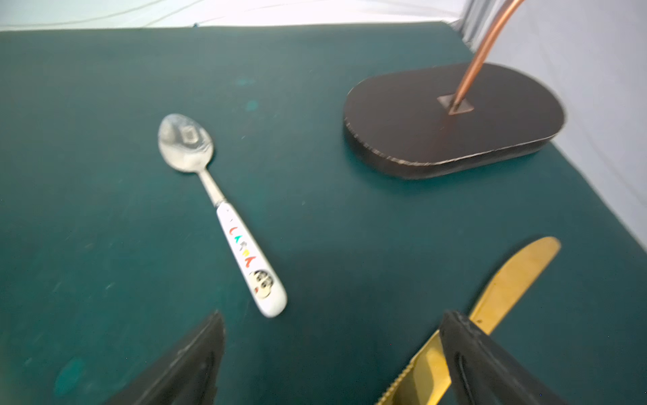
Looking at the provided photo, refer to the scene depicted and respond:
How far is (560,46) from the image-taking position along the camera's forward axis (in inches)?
11.23

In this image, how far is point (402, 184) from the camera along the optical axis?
0.210 meters

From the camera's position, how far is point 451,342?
0.089 meters

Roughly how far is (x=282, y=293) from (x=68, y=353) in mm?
125

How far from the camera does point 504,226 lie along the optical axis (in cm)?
19.0

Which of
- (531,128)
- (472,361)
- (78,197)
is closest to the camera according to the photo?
(472,361)

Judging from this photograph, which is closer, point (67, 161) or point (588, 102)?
point (67, 161)

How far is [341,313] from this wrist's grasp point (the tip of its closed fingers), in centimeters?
5.8

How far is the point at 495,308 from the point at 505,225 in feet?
0.236

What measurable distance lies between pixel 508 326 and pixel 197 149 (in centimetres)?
27.7

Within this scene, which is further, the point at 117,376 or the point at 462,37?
the point at 462,37

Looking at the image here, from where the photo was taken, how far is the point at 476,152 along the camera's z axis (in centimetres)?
20.5

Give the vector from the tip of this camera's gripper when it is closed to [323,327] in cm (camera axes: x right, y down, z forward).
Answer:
(-0.1, 2.4, 4.9)

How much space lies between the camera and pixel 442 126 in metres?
0.223

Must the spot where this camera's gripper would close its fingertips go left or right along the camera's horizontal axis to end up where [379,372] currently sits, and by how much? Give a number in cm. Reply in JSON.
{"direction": "right", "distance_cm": 3.2}

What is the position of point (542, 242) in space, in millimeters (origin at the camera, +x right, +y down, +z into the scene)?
(178, 31, 184)

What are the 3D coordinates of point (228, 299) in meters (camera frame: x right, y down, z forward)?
(-0.063, 0.061, 0.150)

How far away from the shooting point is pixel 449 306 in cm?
15.4

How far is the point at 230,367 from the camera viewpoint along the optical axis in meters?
0.131

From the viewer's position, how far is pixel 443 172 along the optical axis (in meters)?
0.208

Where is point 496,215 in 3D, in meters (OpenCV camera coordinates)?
(0.150, 0.012, 0.196)

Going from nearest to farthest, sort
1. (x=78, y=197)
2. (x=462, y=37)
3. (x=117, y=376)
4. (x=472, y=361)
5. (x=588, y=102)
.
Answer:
(x=472, y=361), (x=117, y=376), (x=78, y=197), (x=588, y=102), (x=462, y=37)

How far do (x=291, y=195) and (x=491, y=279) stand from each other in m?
0.164

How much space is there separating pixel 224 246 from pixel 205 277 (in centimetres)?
2.3

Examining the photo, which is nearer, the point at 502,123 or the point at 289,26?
the point at 502,123

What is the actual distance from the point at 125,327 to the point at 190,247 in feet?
0.181

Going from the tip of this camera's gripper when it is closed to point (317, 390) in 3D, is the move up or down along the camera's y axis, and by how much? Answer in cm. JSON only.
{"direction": "down", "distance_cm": 4.8}
